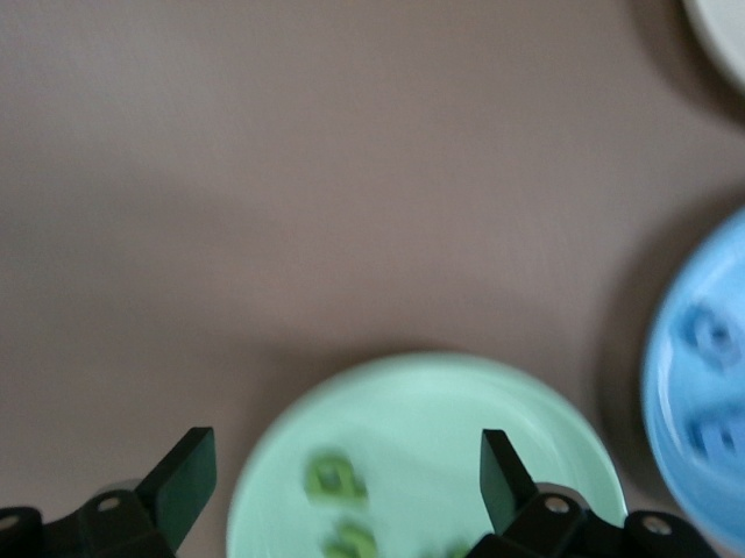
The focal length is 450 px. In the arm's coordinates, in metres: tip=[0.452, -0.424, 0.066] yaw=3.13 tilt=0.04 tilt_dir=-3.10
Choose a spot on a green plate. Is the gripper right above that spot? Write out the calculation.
Green plate: pixel (363, 471)
Spot straight below the gripper: (350, 403)
Offset right in the picture ≈ 0.006 m
Offset up in the picture ≈ -0.043 m
Picture right, in the arm's axes = (cos(yaw), sin(yaw)) = (cos(3.13), sin(3.13)) = (-1.000, 0.012)
Picture up, in the arm's axes = (-sin(yaw), cos(yaw)) = (-0.012, -1.000)
Move = offset right × picture right + offset up × picture up = 0.006 × (-1.000, 0.012) + (-0.043) × (-0.012, -1.000) = (-0.005, 0.043) m
New position = tip + move = (0.452, -0.424) + (-0.005, 0.043) = (0.447, -0.381) m
Length of the move = √((-0.005)² + 0.043²) = 0.043 m
Lined up (within 0.02 m)? 0.043 ≥ 0.02, so no
